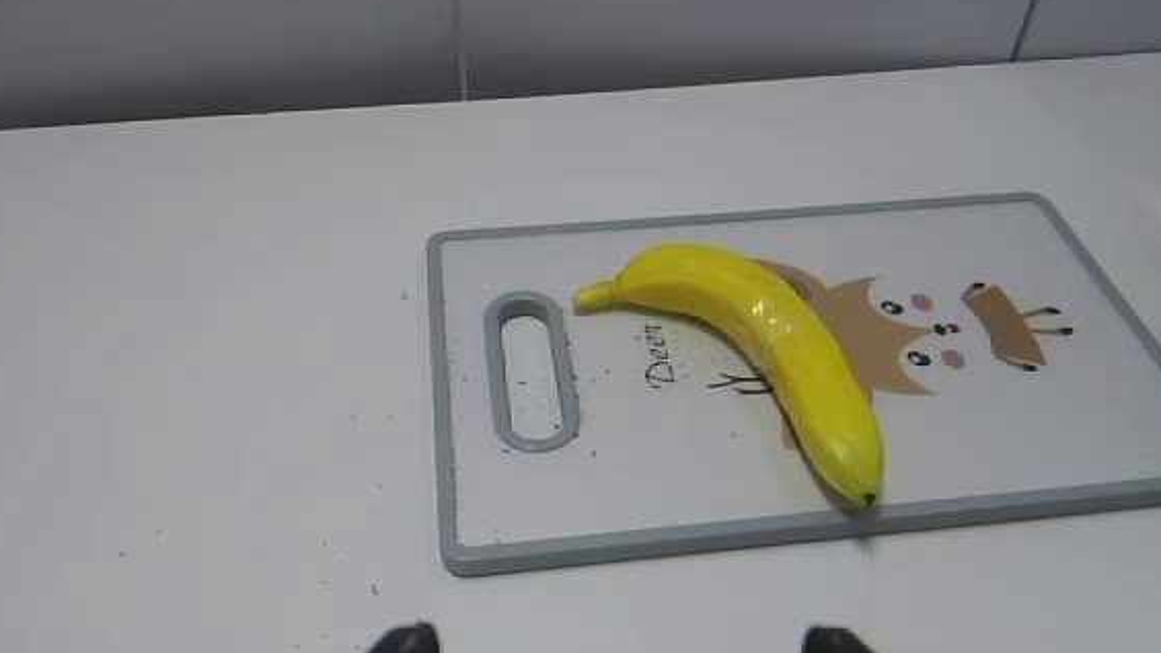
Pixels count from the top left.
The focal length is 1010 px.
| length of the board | 14.3 inches |
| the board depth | 19.1 inches |
